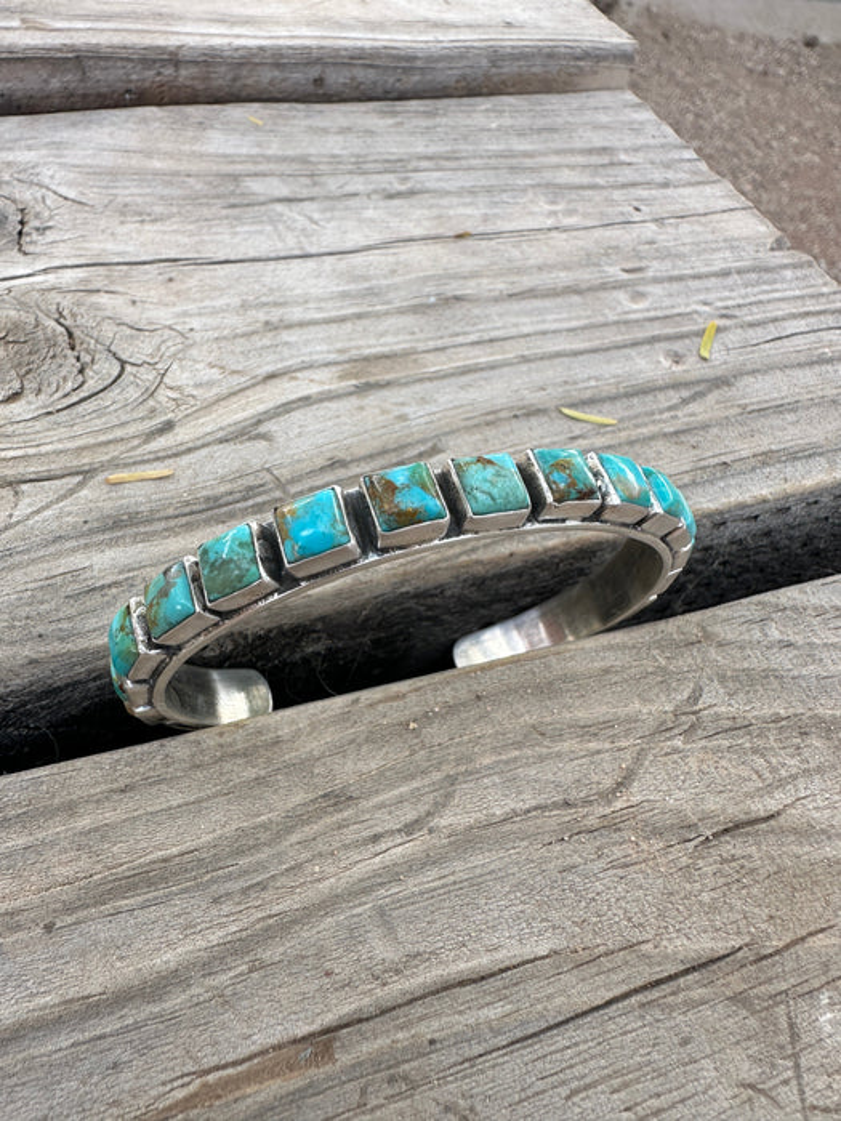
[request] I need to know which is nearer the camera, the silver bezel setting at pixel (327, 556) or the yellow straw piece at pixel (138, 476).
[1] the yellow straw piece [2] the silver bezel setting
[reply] [2]
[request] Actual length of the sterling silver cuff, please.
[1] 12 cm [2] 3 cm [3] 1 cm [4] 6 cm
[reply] [4]
